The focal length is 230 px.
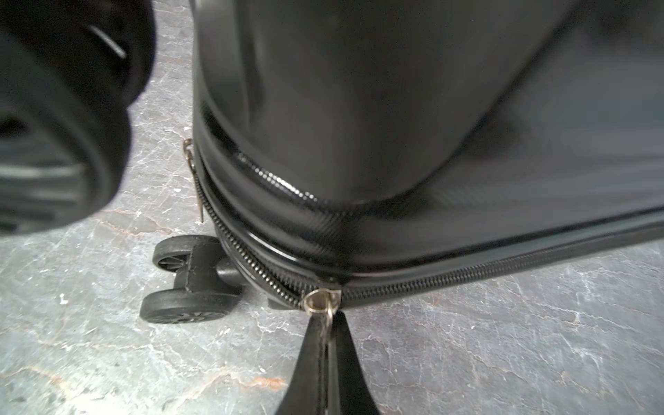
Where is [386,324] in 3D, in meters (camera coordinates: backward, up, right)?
(-0.191, -0.094, 0.049)

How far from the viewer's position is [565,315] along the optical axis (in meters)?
0.216

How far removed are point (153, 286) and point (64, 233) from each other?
89 mm

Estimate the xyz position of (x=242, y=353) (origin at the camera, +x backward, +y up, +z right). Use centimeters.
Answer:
(-16.7, -10.1, -6.1)

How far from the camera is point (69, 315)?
164 mm

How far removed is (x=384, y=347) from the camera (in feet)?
0.598

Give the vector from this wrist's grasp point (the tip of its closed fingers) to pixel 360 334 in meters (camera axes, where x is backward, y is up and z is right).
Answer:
(-0.089, -0.047, 0.026)

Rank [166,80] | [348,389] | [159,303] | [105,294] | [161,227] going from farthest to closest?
[166,80] > [161,227] > [105,294] > [159,303] > [348,389]

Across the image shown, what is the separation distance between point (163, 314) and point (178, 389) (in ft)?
0.180

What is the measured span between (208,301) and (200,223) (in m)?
0.086

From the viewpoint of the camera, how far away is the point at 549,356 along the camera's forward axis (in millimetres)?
196

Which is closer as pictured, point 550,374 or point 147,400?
point 147,400

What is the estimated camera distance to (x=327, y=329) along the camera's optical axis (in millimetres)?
81

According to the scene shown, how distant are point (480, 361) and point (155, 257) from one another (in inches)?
10.20

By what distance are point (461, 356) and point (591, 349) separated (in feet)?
0.411

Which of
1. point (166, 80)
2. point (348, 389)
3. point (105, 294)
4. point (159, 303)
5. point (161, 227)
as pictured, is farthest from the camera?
point (166, 80)

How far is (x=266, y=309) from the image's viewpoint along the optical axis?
7.20 inches

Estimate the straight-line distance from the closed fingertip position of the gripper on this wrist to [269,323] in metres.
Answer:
0.101

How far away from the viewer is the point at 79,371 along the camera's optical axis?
15.0 cm

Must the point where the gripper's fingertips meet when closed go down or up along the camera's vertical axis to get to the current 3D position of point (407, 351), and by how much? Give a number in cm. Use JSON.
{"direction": "down", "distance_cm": 5.9}

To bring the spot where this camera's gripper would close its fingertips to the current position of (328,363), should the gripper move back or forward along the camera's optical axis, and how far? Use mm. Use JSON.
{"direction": "back", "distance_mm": 22}

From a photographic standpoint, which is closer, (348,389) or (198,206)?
(348,389)

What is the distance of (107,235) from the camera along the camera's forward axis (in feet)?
0.634

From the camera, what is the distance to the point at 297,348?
0.173m

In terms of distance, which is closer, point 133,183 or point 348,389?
point 348,389

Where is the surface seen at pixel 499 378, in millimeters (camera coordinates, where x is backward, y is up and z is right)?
(-183, -130, 136)

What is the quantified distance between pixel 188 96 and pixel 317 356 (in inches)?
12.56
